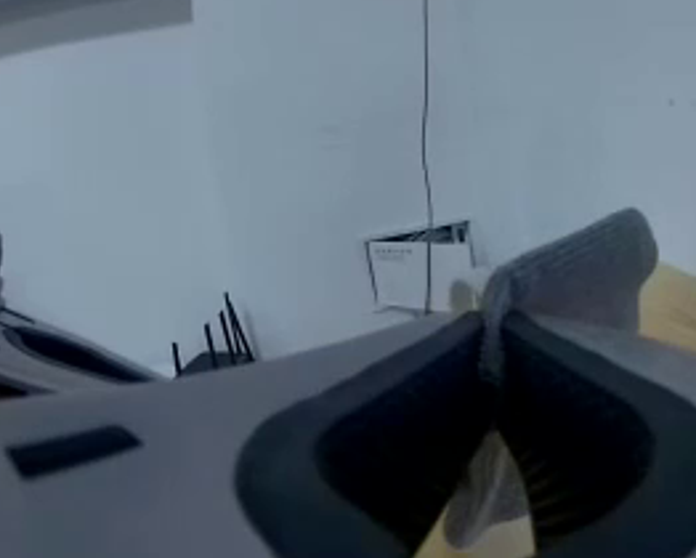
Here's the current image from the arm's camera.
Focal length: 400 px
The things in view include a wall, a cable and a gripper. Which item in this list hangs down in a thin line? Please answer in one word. Cable
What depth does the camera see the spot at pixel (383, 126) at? ~97.7 cm
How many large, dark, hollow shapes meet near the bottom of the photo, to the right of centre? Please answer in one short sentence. There are two large, dark, hollow shapes.
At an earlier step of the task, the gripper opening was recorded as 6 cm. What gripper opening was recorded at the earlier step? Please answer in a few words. 6 cm
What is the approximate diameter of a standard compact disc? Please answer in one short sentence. A standard compact disc is about 12 centimetres in diameter.
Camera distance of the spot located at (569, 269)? ~11.5 cm
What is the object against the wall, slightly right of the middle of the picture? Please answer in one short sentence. It is a pale, box-like rectangular object with a dark strip along its top.
